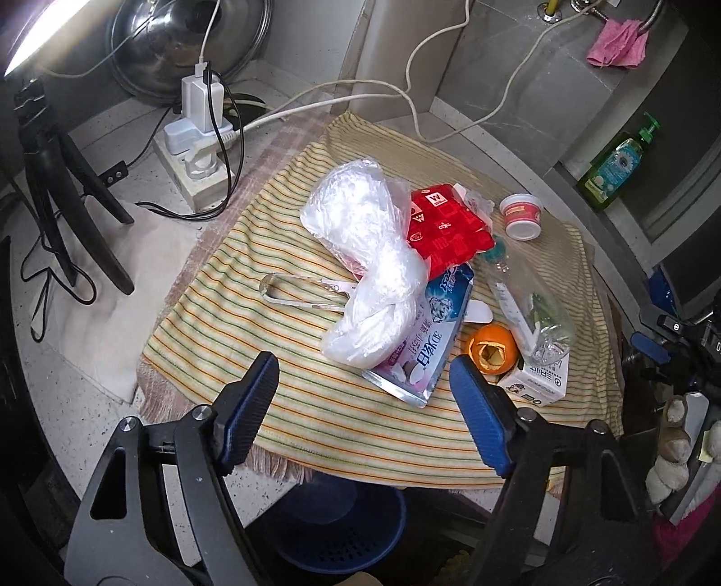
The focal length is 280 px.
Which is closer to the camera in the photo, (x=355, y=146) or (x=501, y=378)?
(x=501, y=378)

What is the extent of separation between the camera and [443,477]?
19.1 centimetres

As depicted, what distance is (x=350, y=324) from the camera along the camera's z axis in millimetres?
196

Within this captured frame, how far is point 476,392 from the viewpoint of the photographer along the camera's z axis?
0.09m

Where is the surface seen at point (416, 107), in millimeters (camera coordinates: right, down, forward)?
(117, -382, 498)

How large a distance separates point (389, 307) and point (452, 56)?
0.60 metres

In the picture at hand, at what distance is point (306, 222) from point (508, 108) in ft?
1.73

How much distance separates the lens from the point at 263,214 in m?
0.26

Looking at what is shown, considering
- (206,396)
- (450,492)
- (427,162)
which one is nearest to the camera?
(206,396)

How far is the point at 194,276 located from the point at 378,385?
182mm

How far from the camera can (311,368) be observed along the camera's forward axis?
0.20 m

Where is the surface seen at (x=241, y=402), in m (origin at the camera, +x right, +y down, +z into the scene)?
(-0.038, 0.036, 0.076)

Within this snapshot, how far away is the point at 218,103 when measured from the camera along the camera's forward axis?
0.21m

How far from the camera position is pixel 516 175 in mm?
515

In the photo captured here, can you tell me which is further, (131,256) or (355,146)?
(355,146)

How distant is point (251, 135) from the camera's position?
327 mm

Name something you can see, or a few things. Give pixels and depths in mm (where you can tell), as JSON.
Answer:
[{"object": "tripod", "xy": [67, 189]}, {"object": "yellow striped cloth", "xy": [288, 374], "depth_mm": 198}]

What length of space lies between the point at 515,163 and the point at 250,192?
21.29 inches
